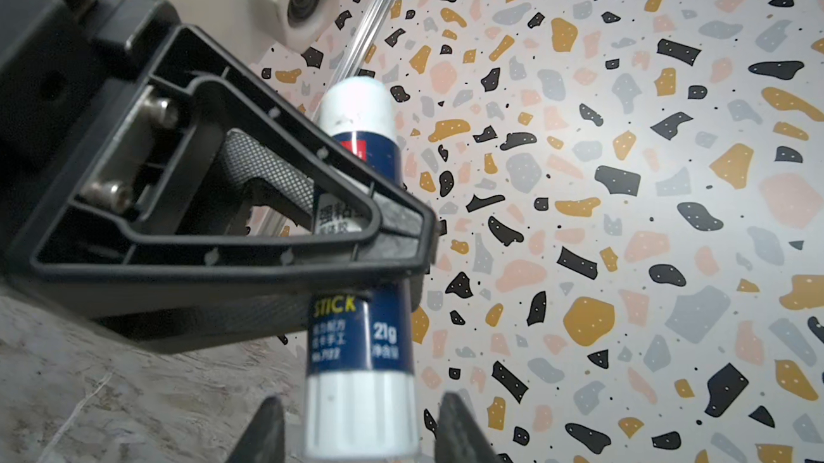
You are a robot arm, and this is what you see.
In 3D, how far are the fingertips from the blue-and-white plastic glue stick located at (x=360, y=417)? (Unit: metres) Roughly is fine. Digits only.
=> 0.01
